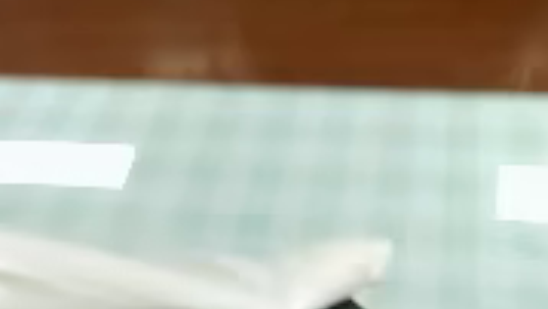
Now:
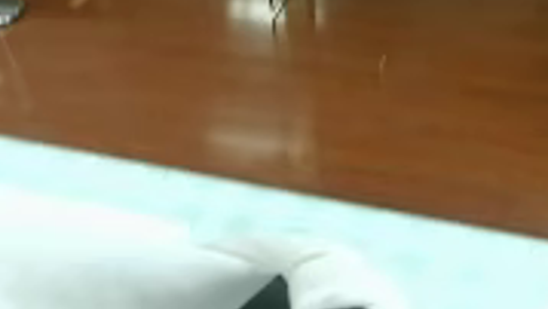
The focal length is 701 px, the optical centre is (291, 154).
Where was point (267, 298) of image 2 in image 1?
on the gripper
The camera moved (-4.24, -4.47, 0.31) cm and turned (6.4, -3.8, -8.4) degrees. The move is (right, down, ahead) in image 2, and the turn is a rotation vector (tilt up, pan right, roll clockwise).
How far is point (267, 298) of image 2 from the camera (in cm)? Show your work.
Same point in image 1: it moves with the camera, so can't triangulate
Depth ≈ 17.3 cm
